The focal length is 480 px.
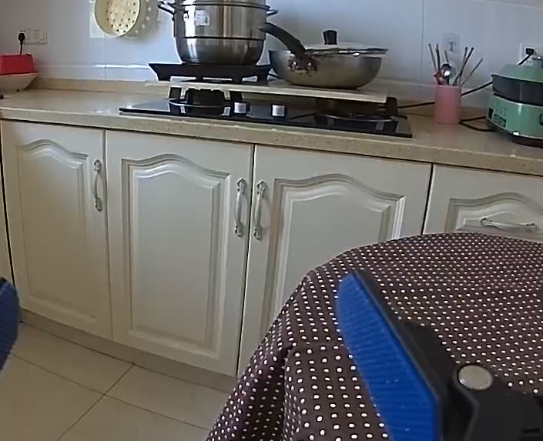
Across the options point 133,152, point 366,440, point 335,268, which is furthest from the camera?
point 133,152

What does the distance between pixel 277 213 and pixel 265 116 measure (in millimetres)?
250

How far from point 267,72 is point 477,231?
75.5cm

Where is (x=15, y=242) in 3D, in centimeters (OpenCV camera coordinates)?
(-83.5, 9.4, 141.1)

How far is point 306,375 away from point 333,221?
71.5cm

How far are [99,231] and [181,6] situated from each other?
694 mm

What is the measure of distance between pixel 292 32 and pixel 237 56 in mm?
315

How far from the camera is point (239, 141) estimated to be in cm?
108.9

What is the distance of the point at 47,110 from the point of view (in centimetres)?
121.3

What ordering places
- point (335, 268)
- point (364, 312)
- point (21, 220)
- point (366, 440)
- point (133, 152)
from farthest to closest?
point (21, 220) > point (133, 152) > point (335, 268) > point (366, 440) > point (364, 312)

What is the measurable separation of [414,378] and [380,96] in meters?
1.095

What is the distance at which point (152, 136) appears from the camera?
3.758 ft

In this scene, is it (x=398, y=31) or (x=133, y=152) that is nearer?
(x=133, y=152)

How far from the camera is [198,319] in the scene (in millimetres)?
1293

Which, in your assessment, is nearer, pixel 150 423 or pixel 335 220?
pixel 335 220

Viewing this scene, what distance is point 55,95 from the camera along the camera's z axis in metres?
1.536

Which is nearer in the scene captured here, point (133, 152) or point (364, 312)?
point (364, 312)

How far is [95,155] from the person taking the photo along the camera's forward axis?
47.64 inches

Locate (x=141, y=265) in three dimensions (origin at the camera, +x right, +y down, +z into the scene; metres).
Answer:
(-0.358, 0.131, 1.289)

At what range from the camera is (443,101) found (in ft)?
4.336

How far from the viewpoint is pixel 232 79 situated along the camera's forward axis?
1.271 meters

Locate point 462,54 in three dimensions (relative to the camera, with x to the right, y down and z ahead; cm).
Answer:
(64.0, -50.5, 138.8)

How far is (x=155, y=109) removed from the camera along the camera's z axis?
1254 millimetres
